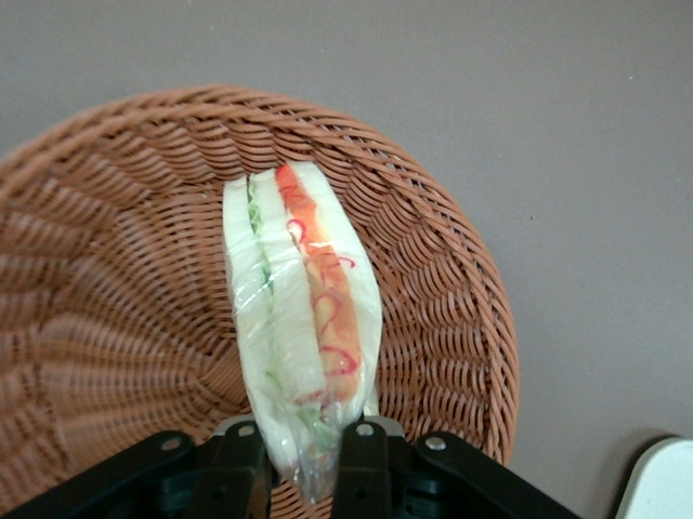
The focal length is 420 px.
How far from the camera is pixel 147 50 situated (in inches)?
9.44

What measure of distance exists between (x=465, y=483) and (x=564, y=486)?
0.786ft

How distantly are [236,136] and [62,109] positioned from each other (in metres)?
0.115

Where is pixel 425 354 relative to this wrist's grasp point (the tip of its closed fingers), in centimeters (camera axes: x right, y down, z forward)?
(5.7, 0.1, 8.6)

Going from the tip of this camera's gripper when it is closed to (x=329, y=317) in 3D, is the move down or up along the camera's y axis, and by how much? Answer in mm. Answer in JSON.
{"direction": "up", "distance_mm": 35}

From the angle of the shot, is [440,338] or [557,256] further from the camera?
[557,256]

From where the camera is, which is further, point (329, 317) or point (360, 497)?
point (329, 317)

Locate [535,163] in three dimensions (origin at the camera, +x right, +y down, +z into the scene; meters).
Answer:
(0.118, -0.065, 0.266)

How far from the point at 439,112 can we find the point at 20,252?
0.241m

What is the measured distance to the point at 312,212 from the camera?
16.2cm

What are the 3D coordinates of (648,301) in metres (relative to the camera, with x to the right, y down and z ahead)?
(0.199, 0.024, 0.278)

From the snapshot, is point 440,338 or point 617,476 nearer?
point 440,338

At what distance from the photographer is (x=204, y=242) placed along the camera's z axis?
0.775 feet

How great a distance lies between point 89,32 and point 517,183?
0.267 meters

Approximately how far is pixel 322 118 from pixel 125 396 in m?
0.188

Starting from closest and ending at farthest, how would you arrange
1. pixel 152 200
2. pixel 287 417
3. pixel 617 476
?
pixel 287 417, pixel 152 200, pixel 617 476

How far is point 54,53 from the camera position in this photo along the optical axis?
235 mm

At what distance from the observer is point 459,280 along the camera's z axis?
0.213 m

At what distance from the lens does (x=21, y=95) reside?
9.22 inches

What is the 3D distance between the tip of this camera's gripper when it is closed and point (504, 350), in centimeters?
10.0

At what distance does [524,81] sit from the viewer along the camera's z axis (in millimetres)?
263

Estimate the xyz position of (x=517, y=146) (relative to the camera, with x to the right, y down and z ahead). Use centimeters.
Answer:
(10.6, -7.5, 26.4)

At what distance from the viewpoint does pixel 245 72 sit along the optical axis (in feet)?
0.806

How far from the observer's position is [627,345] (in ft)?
0.914

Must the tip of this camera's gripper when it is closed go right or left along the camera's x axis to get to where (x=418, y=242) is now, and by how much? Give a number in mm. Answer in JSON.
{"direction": "right", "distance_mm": 48}

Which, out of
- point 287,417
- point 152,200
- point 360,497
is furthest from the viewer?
point 152,200

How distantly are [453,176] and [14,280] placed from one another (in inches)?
9.73
